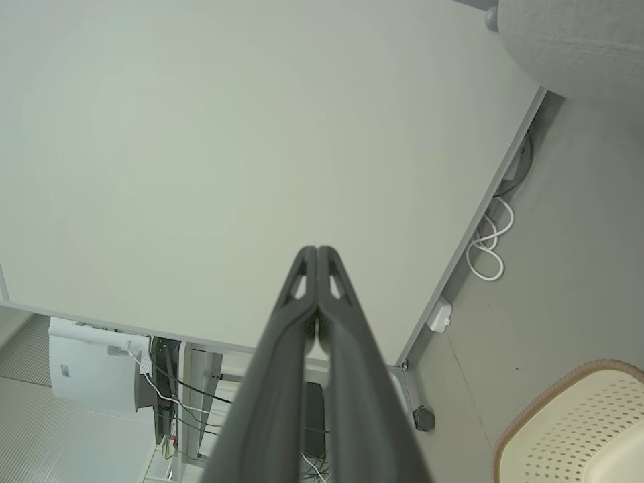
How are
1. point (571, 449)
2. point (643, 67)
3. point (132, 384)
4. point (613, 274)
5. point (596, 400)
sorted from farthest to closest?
point (132, 384) > point (613, 274) > point (571, 449) > point (596, 400) > point (643, 67)

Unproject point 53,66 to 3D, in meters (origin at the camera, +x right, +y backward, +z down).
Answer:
(-0.521, -0.603, -0.340)

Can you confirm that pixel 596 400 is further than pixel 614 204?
No

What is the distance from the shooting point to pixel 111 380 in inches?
40.82

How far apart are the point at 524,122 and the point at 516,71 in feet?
0.351

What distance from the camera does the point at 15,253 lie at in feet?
2.664

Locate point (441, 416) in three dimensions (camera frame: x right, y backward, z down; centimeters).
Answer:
(32.5, -89.2, 48.0)

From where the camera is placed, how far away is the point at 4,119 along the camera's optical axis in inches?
25.53

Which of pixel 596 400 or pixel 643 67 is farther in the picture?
pixel 596 400

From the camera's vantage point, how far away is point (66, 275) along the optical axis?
85.0 cm

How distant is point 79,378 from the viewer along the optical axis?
39.92 inches

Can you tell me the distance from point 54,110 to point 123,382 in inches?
32.81

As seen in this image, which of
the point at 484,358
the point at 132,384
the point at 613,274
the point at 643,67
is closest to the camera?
the point at 643,67

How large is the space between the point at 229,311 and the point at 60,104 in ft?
2.018

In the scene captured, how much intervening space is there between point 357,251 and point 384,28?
48.2cm

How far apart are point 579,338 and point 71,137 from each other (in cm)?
104.8

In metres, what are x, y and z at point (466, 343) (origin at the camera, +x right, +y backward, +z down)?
(0.371, -0.844, 0.262)

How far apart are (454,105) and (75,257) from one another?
97.1 cm

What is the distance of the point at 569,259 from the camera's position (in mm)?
588

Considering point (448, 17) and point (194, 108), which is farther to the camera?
point (194, 108)

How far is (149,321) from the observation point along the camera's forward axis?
3.066 ft

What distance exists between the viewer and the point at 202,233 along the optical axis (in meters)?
0.794

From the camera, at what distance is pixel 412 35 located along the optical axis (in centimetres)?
59.5
